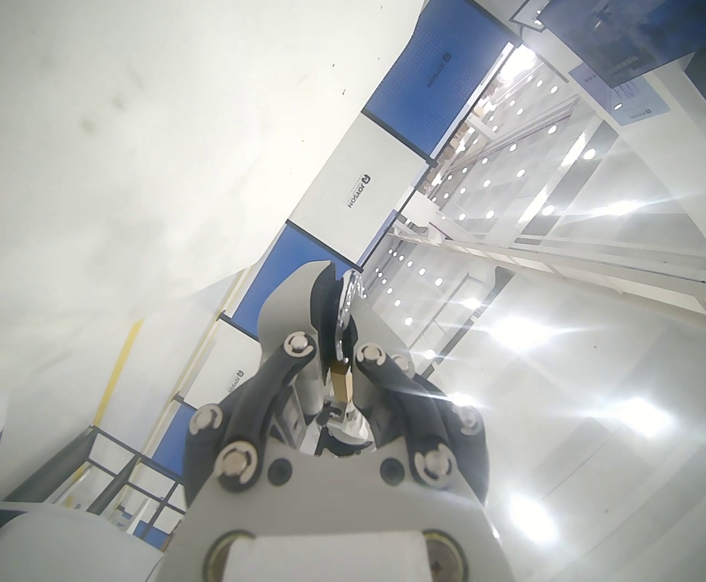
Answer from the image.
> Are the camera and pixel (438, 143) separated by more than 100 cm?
Yes
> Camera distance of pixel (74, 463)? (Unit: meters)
1.688 m
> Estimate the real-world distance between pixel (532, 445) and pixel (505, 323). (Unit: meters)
2.231 m
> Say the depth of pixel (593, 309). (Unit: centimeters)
389.3 cm
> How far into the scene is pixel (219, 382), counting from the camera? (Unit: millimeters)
3598 mm
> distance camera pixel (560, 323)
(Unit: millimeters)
4328 mm
